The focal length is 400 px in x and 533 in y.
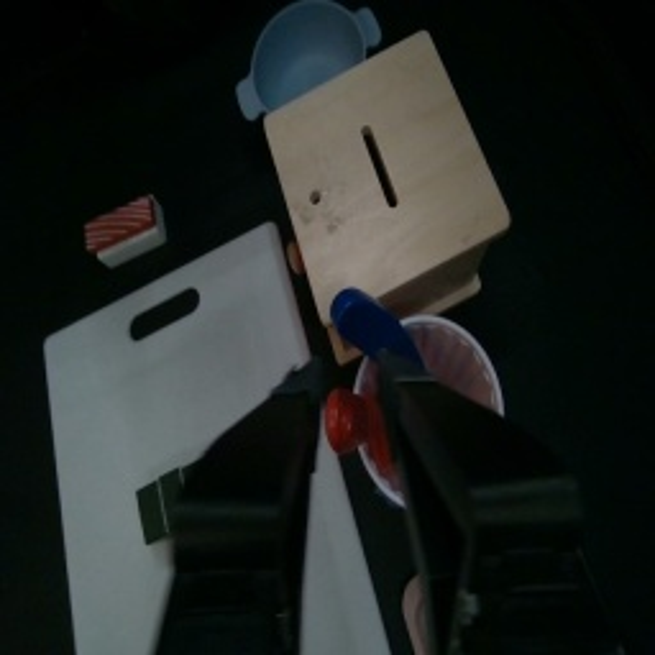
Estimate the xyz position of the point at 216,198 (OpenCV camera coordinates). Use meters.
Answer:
(-0.127, -0.109, 0.445)

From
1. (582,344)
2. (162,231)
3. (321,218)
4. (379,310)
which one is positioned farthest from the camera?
(162,231)

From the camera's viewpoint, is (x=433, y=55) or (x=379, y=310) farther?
(x=433, y=55)

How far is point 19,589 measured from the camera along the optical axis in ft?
1.256

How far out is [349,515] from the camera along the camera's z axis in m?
0.360

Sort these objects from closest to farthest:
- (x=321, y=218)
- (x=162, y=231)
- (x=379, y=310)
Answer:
(x=379, y=310) → (x=321, y=218) → (x=162, y=231)

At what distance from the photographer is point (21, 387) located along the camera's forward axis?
426 millimetres

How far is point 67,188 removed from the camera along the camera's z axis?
47.2 centimetres

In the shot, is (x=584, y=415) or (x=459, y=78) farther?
(x=459, y=78)

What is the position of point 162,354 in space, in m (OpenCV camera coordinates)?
(-0.174, 0.020, 0.414)

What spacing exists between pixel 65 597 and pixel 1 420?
16.0 centimetres

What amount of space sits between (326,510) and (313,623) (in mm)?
71

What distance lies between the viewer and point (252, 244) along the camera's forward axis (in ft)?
1.402

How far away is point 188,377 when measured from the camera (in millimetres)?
406

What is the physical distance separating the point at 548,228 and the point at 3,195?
2.037 feet

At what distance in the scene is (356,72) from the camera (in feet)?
1.099

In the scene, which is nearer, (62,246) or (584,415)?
(584,415)

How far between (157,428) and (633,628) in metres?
0.438

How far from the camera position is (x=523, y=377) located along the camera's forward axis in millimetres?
370

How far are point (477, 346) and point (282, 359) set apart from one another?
19.2 cm

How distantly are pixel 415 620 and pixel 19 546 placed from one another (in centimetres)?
38.3

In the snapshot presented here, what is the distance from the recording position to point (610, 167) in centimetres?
40.1

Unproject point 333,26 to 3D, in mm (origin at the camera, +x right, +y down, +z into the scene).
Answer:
(4, -248, 437)
